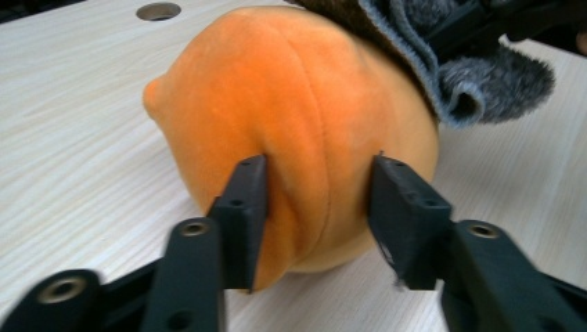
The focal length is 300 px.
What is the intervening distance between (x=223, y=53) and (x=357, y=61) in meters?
0.048

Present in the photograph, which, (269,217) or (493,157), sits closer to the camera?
(269,217)

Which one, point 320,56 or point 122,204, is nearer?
point 320,56

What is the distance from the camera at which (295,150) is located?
9.3 centimetres

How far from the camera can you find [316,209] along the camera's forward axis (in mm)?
96

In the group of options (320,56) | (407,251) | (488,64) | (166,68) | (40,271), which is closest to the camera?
(407,251)

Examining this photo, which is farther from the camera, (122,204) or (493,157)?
(493,157)

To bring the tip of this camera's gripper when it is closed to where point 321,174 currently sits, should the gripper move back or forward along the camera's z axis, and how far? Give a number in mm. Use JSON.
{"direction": "back", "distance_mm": 20}

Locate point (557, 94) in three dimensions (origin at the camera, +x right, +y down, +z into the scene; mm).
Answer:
(242, -66, 274)

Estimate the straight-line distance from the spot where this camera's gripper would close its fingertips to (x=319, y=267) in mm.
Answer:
32

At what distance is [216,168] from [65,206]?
0.423 ft

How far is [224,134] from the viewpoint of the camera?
0.106m

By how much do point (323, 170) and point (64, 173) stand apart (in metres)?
0.187

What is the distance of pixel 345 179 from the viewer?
9.6 centimetres

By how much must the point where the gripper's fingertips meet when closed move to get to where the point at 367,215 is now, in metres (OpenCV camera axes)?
(0.016, 0.010, -0.008)

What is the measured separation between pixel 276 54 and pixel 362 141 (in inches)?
1.55

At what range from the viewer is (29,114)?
0.227m

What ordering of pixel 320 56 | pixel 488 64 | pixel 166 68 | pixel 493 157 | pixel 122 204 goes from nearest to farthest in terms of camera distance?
pixel 320 56
pixel 488 64
pixel 122 204
pixel 493 157
pixel 166 68

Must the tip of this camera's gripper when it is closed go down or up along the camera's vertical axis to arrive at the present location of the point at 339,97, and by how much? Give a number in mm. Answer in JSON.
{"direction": "up", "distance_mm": 29}

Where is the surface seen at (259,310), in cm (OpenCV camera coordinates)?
(-1.7, 7.1, 14.6)

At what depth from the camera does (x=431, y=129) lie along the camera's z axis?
0.426 feet

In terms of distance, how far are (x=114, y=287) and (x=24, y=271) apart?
140mm

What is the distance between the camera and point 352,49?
0.108 metres

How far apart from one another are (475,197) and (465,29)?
114mm

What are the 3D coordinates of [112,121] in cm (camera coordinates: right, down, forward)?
(-13.8, -3.4, 22.7)

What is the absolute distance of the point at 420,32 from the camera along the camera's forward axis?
0.136 meters

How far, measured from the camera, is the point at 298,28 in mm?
99
